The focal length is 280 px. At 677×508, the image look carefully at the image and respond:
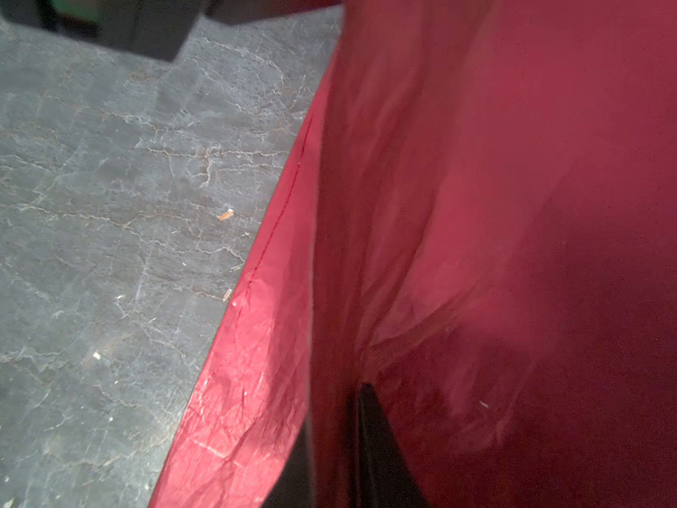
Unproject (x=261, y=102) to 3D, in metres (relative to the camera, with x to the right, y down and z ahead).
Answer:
(-0.044, -0.082, 0.162)

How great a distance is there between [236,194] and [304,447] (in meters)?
0.122

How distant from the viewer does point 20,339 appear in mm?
152

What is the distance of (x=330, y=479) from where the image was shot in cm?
7.5

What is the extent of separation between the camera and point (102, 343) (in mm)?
148

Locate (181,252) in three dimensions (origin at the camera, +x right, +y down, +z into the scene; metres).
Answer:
(-0.082, -0.001, 0.152)

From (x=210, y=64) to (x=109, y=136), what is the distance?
0.070 meters

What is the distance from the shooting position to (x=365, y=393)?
8.8cm

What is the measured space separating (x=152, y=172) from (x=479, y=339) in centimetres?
18.7

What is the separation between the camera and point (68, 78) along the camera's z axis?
17.6cm

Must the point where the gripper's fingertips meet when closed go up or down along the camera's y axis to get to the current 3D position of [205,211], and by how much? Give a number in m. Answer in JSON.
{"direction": "up", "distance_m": 0.069}

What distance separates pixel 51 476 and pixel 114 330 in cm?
6.5

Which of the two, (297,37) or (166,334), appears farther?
(297,37)

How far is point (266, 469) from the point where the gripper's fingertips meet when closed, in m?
0.057

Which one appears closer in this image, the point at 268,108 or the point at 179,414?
the point at 179,414

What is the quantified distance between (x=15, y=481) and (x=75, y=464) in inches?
1.16

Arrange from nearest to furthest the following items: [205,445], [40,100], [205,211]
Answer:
[205,445]
[205,211]
[40,100]

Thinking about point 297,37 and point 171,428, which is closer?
point 171,428

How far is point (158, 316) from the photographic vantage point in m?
0.148

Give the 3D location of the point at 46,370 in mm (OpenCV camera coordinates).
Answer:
(-146, 54, 148)

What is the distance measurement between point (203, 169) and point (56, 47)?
13.3 centimetres

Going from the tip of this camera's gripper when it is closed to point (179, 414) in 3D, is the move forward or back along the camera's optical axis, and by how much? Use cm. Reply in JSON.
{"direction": "forward", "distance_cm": 4.3}

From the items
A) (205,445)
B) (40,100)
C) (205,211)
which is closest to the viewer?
(205,445)

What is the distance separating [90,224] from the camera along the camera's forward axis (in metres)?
0.159

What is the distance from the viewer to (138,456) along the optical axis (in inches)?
5.44

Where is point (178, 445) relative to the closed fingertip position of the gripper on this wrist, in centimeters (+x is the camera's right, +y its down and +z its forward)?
(-7.3, 3.4, 3.7)

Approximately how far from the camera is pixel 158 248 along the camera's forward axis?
0.504 feet
